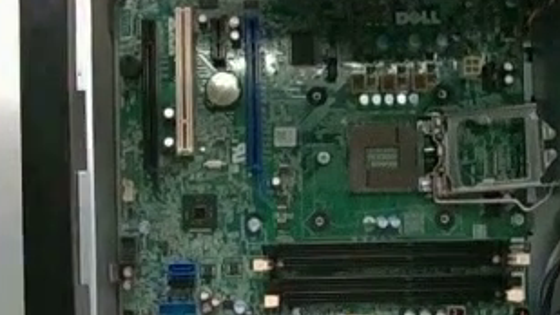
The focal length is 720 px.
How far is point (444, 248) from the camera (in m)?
0.422
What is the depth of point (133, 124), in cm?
42.9
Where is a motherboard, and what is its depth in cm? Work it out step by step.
Position in the image: (332, 152)
Endpoints: (120, 154), (542, 154)
Size in pixels = 542 - 120 = 422 px
Actual size ~ 24.5 cm
Depth = focal length * actual size / size in pixels = 720 * 24.5 / 422 = 41.8 cm
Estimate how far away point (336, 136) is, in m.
0.429
